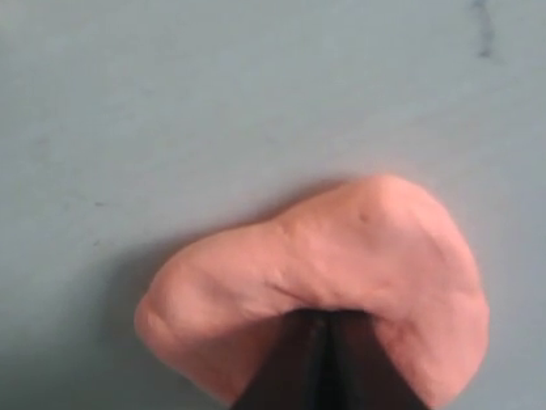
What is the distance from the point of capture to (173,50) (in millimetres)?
107

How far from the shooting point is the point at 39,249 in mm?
126

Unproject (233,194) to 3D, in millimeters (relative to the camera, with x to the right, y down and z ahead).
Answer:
(-7, -2, 119)

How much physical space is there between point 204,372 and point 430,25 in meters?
0.08

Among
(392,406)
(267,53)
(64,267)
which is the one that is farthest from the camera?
(64,267)

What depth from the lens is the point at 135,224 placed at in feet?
0.40

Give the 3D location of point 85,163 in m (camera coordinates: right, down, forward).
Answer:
(-0.033, -0.007, 0.117)

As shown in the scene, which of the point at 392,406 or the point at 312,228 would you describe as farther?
the point at 312,228

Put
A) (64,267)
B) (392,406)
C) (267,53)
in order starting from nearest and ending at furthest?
(392,406)
(267,53)
(64,267)

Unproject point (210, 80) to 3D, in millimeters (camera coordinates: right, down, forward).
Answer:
(-11, -21, 109)

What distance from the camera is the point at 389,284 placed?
0.375 ft

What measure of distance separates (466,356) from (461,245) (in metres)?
0.02

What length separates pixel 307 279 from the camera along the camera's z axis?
11.3 centimetres

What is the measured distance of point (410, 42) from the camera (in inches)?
4.11

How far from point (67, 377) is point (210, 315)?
42 millimetres

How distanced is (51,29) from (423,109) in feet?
0.20

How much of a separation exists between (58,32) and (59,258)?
4.4 centimetres

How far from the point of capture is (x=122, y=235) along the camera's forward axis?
0.406 feet

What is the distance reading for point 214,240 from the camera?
117 millimetres

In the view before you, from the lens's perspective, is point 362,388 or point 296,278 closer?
point 362,388

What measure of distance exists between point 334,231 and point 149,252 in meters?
0.04

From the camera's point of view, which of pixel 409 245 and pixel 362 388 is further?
pixel 409 245

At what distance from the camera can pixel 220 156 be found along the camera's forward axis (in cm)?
11.5
